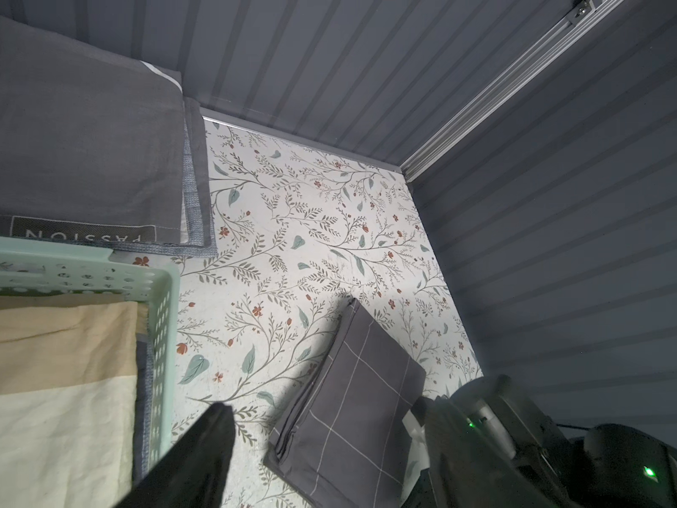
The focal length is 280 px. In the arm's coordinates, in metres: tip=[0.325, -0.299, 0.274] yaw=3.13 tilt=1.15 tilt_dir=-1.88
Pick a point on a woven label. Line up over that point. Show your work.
Woven label: pixel (26, 226)
Spot straight below the gripper: (181, 444)
Error right in the image ≈ -0.178 m
Error up in the image ≈ 0.154 m
Image right, in the arm's axes = (cos(yaw), sin(yaw)) = (cos(3.13), sin(3.13)) = (-1.000, 0.012)
Image up, in the arm's axes = (-sin(yaw), cos(yaw)) = (-0.012, -1.000)
Move = error right × image right + error up × image up = -0.178 × (-1.000, 0.012) + 0.154 × (-0.012, -1.000) = (0.176, -0.156) m
New position = tip + move = (0.325, -0.299) + (0.176, -0.156) = (0.501, -0.455) m
Distance to move = √(0.176² + (-0.156)²) = 0.235 m
Lined up to begin with (within 0.02 m)? 0.235 ≥ 0.02, so no
